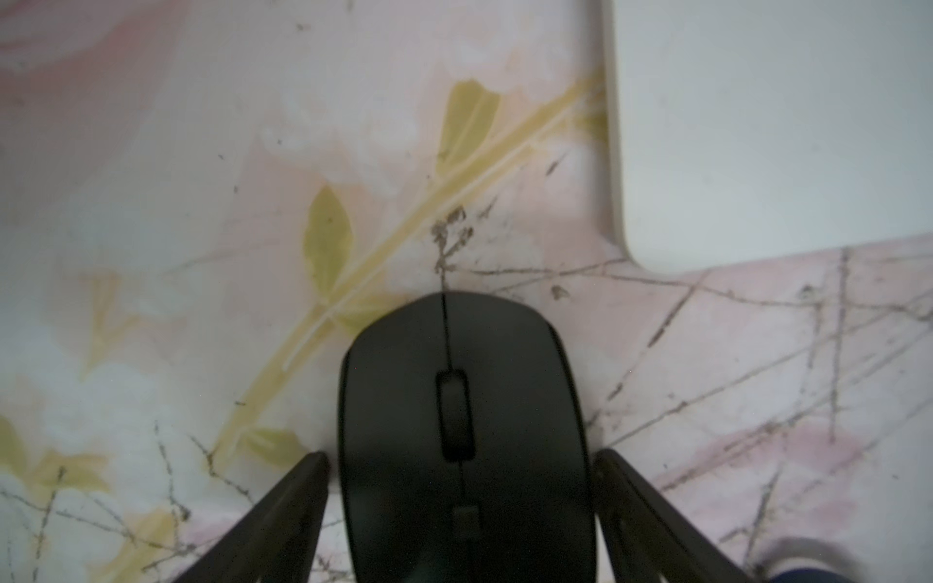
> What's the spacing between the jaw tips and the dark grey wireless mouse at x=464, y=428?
2.2 centimeters, roughly.
